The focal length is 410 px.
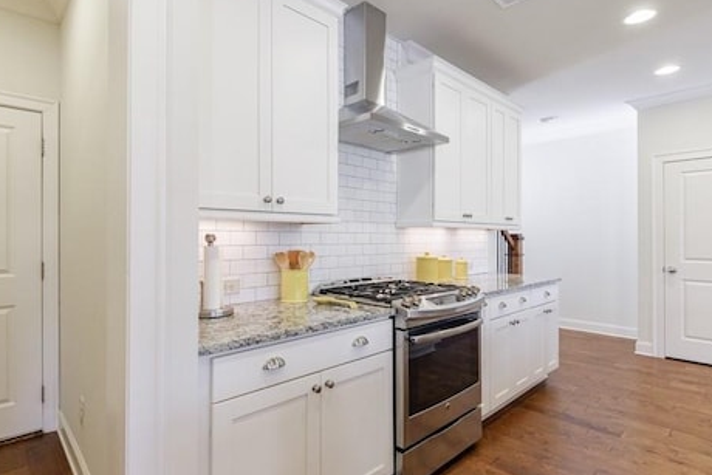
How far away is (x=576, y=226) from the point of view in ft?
19.0

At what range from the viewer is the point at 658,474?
233 centimetres

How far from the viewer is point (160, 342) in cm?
116

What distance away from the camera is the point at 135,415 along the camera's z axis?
1.12 metres

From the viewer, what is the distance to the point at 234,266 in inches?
83.6

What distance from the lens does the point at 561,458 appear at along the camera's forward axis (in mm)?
2449

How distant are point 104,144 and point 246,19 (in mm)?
834

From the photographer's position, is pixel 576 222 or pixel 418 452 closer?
pixel 418 452

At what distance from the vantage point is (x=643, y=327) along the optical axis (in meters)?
4.69

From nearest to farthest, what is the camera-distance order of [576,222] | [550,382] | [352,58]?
[352,58] < [550,382] < [576,222]

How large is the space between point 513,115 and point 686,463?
2806 millimetres

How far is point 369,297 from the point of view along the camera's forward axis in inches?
84.2

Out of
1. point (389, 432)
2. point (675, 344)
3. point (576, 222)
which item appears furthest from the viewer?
point (576, 222)

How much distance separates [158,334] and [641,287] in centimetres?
514

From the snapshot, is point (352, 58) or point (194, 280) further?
point (352, 58)

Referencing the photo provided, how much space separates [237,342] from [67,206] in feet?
5.65

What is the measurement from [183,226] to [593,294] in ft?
19.0

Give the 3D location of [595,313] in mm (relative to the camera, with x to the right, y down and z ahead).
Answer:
(3119, 999, 5630)

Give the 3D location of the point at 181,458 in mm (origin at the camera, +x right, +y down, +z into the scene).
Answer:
(-535, 675, 1207)

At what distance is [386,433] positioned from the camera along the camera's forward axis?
76.6 inches

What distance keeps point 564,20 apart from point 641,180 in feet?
8.54

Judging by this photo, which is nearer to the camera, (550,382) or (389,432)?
(389,432)

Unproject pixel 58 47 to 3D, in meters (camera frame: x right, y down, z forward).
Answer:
(-1.94, -1.24, 2.50)
